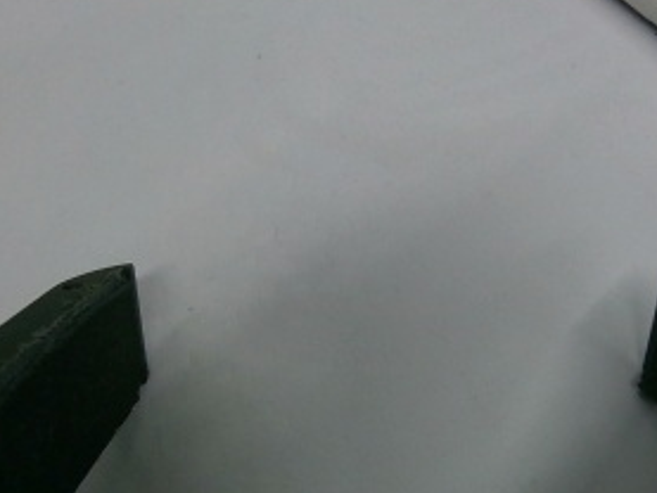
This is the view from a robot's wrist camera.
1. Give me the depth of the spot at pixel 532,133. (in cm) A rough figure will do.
12 centimeters.
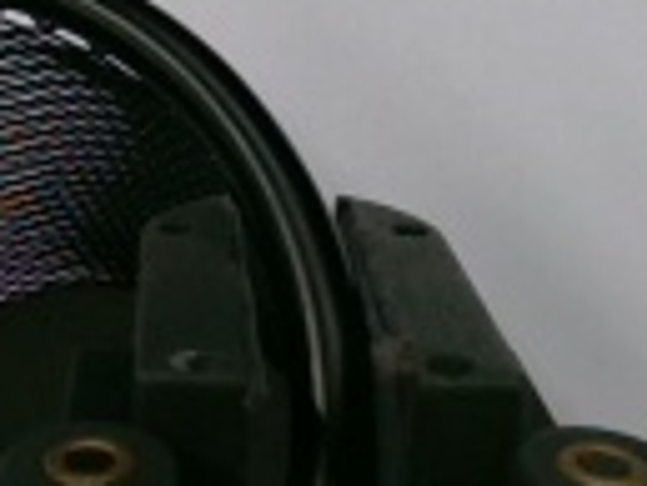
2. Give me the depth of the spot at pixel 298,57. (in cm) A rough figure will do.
23 centimeters.
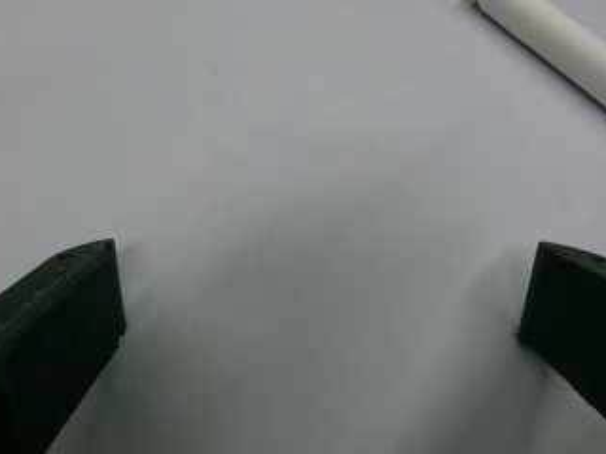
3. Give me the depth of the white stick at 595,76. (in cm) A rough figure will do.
13 centimeters.
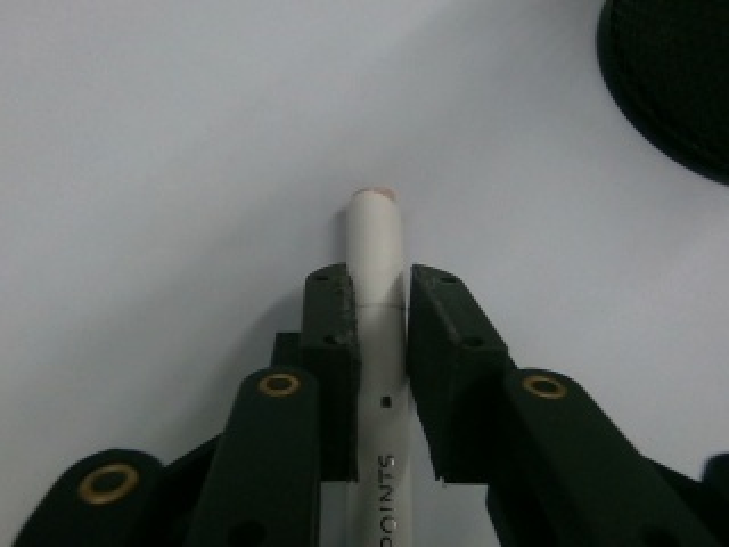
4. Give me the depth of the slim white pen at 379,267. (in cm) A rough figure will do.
10 centimeters.
